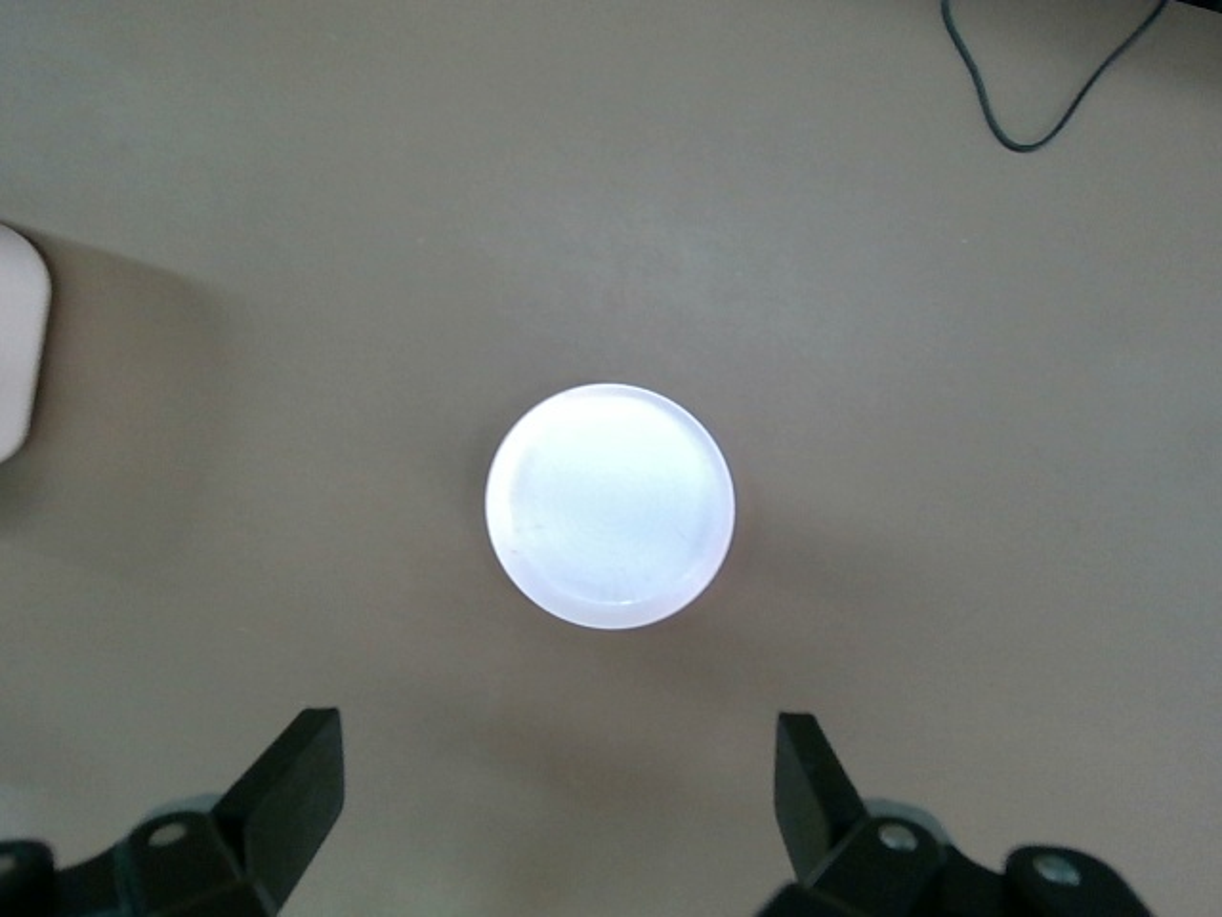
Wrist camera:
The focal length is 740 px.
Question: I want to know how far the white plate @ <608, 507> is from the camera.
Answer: 56.5 centimeters

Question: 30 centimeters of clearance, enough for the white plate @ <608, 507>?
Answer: yes

